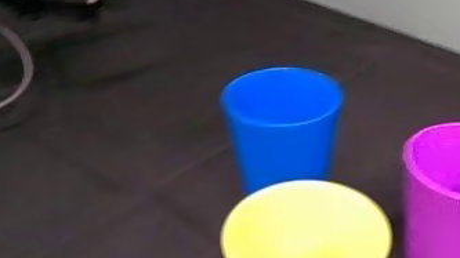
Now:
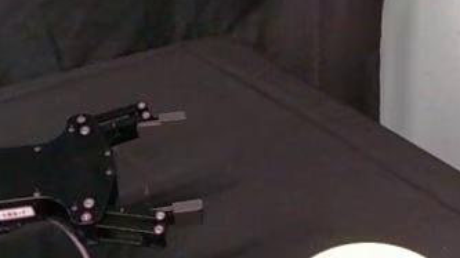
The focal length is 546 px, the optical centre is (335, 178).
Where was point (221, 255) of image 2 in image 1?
[138, 67]
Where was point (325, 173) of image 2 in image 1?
[222, 16]
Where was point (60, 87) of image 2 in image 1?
out of view
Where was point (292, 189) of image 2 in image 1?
[194, 27]
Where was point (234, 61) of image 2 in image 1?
out of view
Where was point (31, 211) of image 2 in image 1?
out of view
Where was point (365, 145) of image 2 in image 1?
out of view
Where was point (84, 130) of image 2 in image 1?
out of view
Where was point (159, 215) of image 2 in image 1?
out of view
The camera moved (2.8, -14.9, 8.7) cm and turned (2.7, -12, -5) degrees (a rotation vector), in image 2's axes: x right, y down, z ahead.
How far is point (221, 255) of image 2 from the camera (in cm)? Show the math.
Match in image 1: (138, 67)
Lens distortion: small
With the camera's turn undone = (138, 67) rotated by (-2.7, 12, 5) degrees = (269, 87)
Shift in y = 87 - 255 = -168 px
Pixels from centre = 87 - 178 = -91 px
Depth = (focal length × move down - pixels from centre × move ahead) / shift = (546 × (-14.9) - (-91) × 8.7) / (-168) = (-8135.4 - (-791.7)) / (-168) = -7343.7 / (-168) = 43.7 cm
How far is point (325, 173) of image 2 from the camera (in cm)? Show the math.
Match in image 1: (222, 16)
Lens distortion: small
With the camera's turn undone = (222, 16) rotated by (-2.7, 12, 5) degrees = (351, 42)
Shift in y = 42 - 173 = -131 px
Pixels from centre = 42 - 178 = -136 px
Depth = (focal length × move down - pixels from centre × move ahead) / shift = (546 × (-14.9) - (-136) × 8.7) / (-131) = (-8135.4 - (-1183.2)) / (-131) = -6952.2 / (-131) = 53.1 cm
